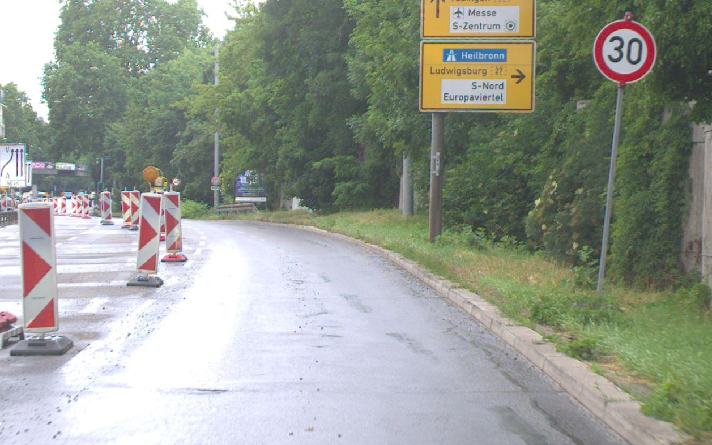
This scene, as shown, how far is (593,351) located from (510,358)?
4.88 ft

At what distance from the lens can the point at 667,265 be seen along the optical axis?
26838 millimetres

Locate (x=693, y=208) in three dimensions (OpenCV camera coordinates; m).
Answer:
(4.67, -0.20, 26.84)

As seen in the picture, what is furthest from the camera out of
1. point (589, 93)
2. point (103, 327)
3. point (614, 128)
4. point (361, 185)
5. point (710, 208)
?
point (361, 185)

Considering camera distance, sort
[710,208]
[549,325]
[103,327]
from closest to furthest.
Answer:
[549,325]
[103,327]
[710,208]

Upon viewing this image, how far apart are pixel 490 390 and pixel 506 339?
4.13 metres

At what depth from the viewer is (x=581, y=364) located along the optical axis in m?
14.4

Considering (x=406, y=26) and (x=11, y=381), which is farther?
(x=406, y=26)

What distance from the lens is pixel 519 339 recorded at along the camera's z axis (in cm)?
1780

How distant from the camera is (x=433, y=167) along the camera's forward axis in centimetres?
5629

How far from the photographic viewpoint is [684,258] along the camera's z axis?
1058 inches

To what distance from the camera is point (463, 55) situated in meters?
38.2

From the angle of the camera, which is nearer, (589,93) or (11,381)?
(11,381)

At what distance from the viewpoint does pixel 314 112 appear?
74.0 m

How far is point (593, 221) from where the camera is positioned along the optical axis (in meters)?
33.8

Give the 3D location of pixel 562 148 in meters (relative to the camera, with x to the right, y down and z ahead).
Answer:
(4.54, -1.63, 42.75)

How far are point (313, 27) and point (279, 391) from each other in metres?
59.0

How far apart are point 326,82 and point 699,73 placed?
54.5m

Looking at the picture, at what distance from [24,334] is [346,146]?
5787cm

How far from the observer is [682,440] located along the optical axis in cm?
1032

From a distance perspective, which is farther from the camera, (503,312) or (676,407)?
(503,312)

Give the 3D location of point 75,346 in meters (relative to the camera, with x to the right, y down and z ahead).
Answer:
(-2.37, 1.04, 16.42)

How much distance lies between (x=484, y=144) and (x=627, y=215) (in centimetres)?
1480
